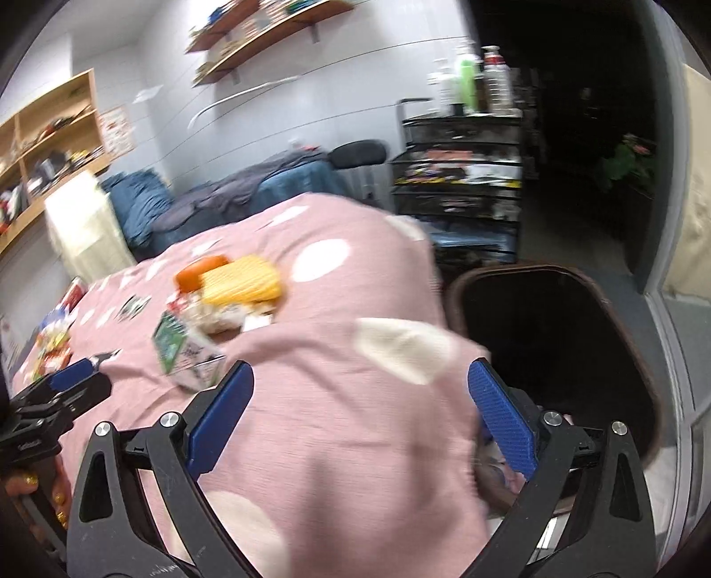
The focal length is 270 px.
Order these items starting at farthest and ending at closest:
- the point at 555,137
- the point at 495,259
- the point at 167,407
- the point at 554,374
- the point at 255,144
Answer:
the point at 555,137 → the point at 255,144 → the point at 495,259 → the point at 554,374 → the point at 167,407

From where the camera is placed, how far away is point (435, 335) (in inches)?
7.16

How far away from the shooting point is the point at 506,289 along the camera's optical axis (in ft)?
1.10

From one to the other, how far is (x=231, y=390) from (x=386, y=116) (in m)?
1.34

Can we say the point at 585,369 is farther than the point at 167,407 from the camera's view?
Yes

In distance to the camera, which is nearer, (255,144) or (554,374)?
(554,374)

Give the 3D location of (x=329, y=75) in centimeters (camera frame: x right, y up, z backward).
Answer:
(-15.8, 107.6, -107.8)

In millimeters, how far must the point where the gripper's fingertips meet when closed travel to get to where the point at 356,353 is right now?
43

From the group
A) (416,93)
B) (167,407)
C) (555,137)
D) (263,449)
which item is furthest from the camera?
(555,137)

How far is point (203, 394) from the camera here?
80 mm

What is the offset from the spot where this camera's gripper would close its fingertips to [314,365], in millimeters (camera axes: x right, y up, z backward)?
(-31, -14, -41)

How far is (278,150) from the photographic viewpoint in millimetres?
1519

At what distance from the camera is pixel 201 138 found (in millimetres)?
1751

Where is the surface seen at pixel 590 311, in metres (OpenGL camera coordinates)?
(0.294, -0.031, -0.256)

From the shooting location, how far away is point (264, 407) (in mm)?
156

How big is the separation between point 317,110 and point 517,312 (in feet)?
4.62

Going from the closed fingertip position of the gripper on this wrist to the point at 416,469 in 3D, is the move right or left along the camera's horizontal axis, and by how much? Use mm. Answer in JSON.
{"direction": "right", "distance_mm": 29}

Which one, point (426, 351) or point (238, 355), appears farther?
point (238, 355)

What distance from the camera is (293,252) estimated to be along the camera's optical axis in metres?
0.33

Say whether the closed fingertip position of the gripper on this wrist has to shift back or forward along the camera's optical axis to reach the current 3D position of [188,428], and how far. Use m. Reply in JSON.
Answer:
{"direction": "back", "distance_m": 0.066}

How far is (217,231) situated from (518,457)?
634 millimetres

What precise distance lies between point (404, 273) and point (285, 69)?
1543 millimetres

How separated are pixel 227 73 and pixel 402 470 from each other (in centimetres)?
211.9

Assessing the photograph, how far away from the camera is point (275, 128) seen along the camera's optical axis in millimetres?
1425

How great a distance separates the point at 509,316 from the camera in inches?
14.03

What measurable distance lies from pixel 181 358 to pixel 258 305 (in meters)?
0.11

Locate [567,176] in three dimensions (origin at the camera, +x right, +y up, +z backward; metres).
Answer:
(2.463, 1.313, -2.360)
